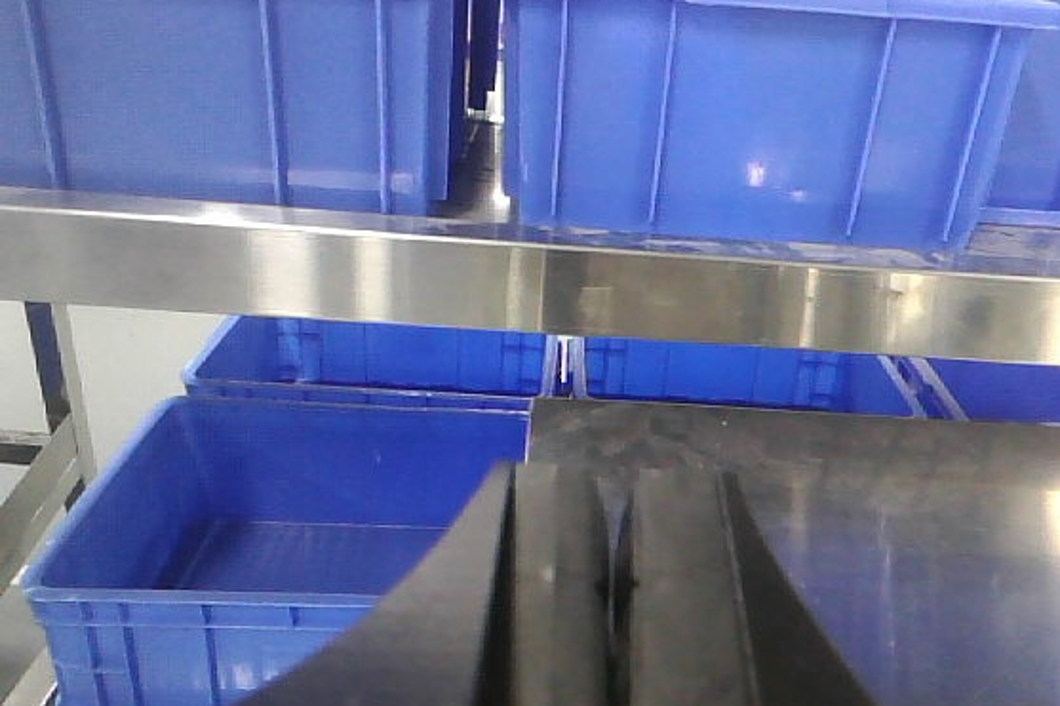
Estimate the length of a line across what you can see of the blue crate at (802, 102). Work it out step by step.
Actual span ≈ 31.9 cm
Edge pixels: (507, 75), (1004, 122)
Span in the image = sqrt((1004 - 507)^2 + (122 - 75)^2) = 499 px
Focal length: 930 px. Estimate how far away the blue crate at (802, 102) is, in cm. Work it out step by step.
Distance from the camera = focal length * actual span / span in the image = 930 * 31.9 / 499 = 59.5 cm
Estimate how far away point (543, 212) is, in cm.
62.2
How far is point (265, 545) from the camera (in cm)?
108.3
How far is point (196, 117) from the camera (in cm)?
58.0
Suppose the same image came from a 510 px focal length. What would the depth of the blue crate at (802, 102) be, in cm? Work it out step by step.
Distance from the camera = focal length * actual span / span in the image = 510 * 31.9 / 499 = 32.6 cm
